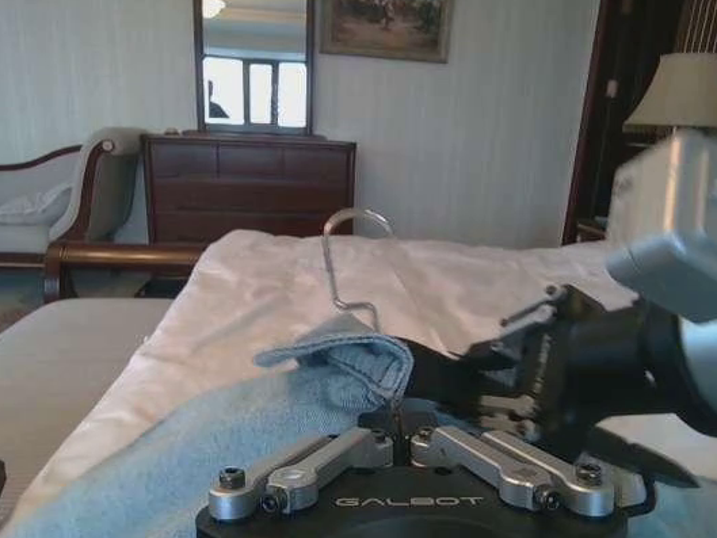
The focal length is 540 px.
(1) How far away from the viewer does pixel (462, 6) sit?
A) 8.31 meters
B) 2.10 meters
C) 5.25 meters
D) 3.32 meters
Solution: D
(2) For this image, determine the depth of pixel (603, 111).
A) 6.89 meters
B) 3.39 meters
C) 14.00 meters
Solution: B
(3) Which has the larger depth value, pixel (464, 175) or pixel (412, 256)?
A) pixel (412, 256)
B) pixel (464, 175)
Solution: B
